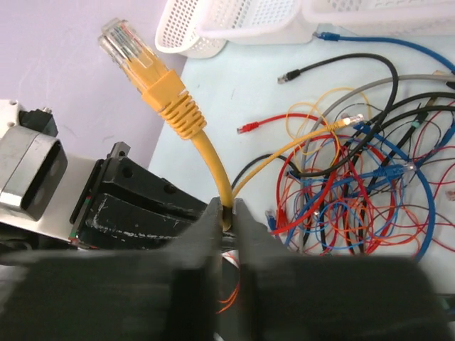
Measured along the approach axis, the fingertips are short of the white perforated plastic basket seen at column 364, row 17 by 26 centimetres.
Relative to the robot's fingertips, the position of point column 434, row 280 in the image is lower.
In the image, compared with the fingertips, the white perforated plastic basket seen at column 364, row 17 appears higher.
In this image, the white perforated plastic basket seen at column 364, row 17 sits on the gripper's right.
